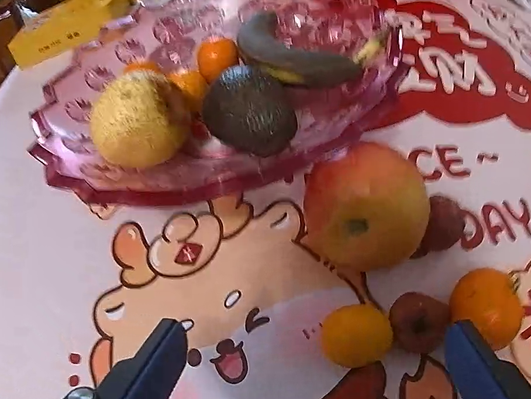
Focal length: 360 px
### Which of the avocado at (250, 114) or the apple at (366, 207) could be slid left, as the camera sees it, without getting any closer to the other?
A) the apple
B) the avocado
B

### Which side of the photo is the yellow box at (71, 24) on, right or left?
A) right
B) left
B

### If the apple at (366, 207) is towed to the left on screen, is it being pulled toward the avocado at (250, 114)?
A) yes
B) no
A

